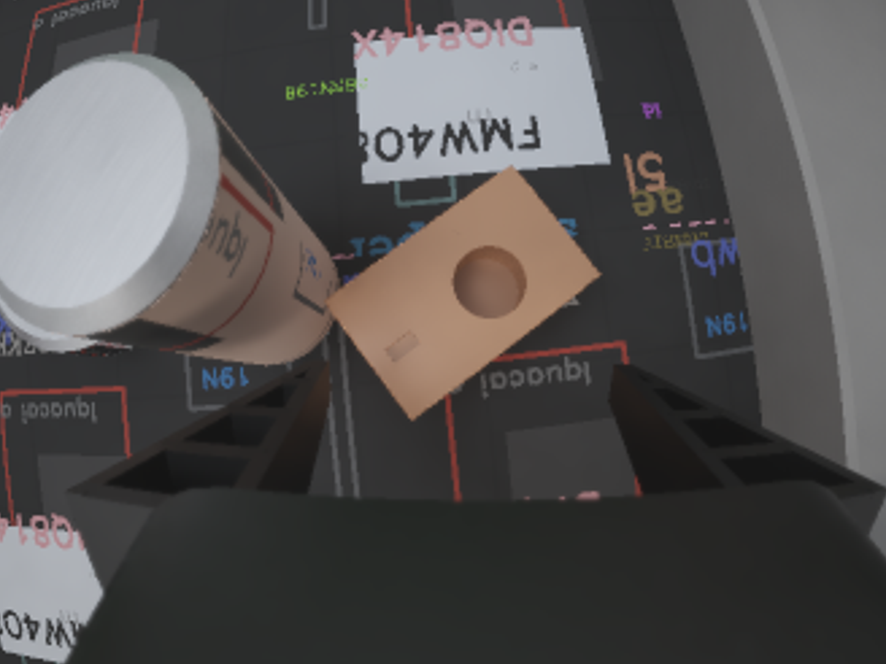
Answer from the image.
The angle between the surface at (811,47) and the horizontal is 0°.
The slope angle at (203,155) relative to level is 47°.
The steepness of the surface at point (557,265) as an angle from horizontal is 0°.
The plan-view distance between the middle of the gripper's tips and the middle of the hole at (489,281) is 0.032 m.
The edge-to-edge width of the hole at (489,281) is 0.023 m.
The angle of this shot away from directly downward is 5°.
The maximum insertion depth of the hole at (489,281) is 0.020 m.
